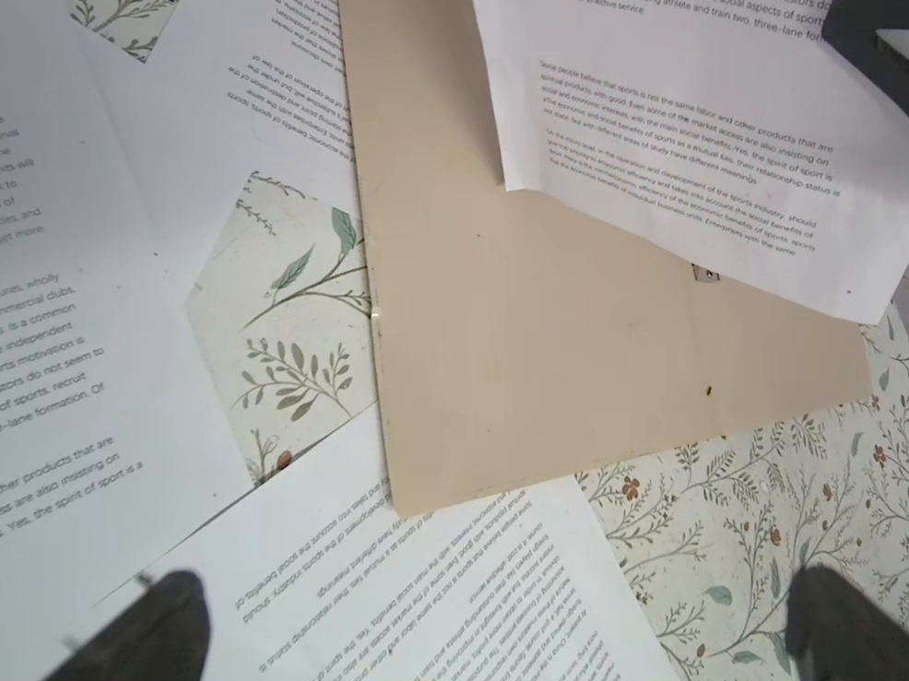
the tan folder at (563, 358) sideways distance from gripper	Right: 3 cm.
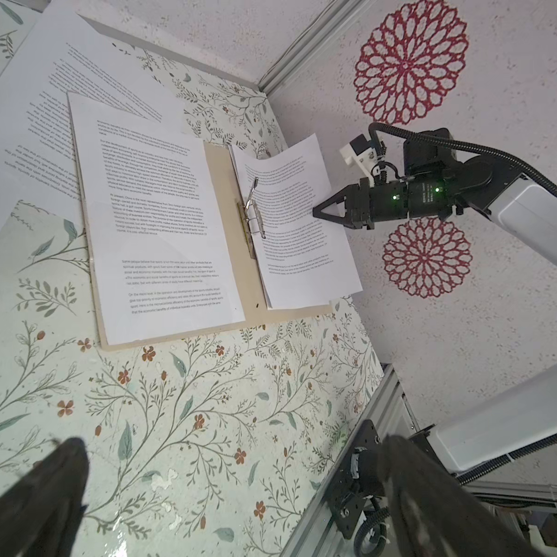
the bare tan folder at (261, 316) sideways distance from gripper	Right: 4 cm.
